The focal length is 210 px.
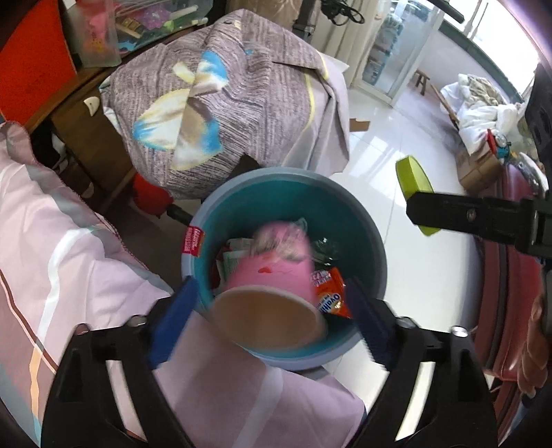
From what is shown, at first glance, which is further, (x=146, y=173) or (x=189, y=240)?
(x=146, y=173)

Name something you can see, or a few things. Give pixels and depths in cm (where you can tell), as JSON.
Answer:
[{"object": "teal waste bin", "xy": [376, 248], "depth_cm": 23.5}, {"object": "pink paper cup", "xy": [273, 276]}, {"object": "lid", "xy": [412, 179], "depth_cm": 9.7}, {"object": "orange snack packet", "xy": [329, 296], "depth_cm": 22.7}]

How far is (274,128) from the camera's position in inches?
10.02

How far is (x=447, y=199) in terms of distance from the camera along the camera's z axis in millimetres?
73

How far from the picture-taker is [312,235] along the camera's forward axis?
323 mm

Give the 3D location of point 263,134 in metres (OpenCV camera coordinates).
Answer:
(-0.007, -0.111, 0.247)

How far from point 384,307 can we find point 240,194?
21.6 centimetres

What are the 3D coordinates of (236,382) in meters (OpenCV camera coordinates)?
(-0.022, 0.105, 0.111)

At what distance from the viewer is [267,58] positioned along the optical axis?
24.4 cm

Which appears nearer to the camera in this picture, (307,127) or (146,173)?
(146,173)

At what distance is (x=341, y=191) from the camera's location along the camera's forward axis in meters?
0.259

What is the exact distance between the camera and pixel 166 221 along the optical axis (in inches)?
26.02

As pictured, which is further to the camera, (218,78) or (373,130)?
(373,130)

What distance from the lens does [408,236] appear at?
2.503 feet

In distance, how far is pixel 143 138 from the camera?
21.8 centimetres

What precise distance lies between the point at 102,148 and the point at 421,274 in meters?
1.169

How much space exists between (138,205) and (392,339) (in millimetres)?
730

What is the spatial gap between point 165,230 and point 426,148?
1.579 metres
